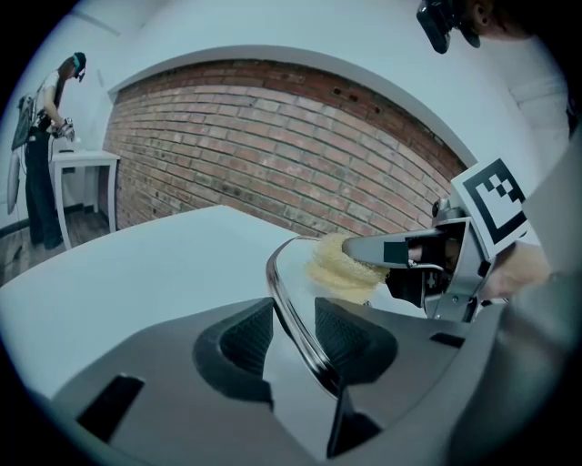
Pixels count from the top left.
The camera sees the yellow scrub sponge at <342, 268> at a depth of 16.2 cm.
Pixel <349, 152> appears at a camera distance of 49.2 cm.
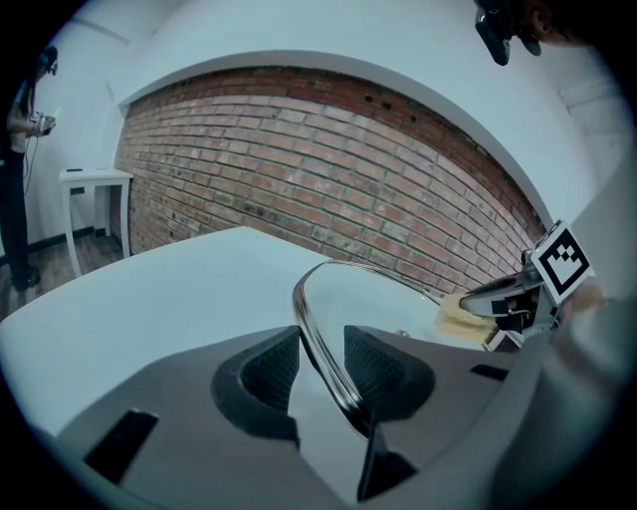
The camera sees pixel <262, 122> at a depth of 47.5 cm.
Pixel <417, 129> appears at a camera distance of 42.5 cm.
